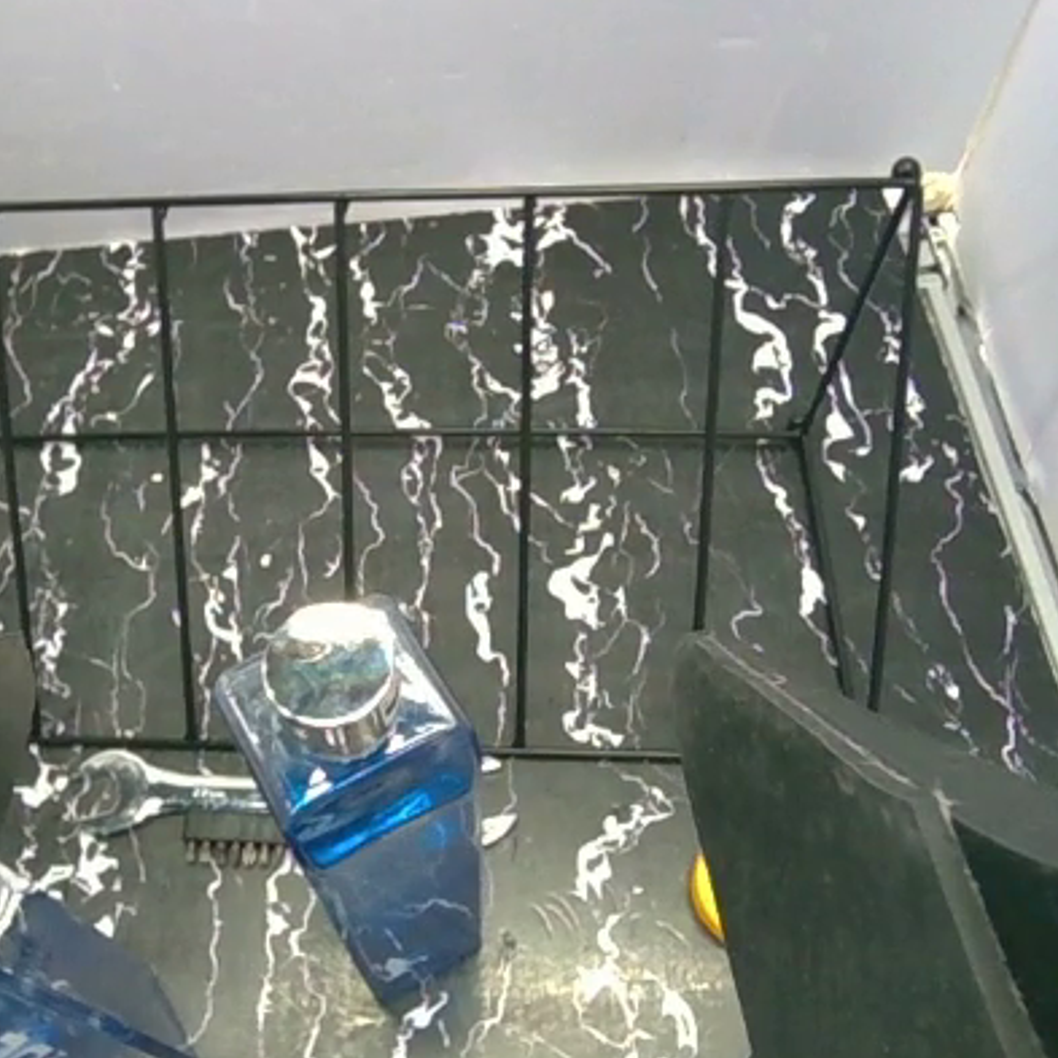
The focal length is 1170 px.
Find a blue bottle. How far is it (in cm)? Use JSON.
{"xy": [340, 709], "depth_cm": 28.6}
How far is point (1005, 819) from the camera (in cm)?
8.3
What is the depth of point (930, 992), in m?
0.083
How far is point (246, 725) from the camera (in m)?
0.317
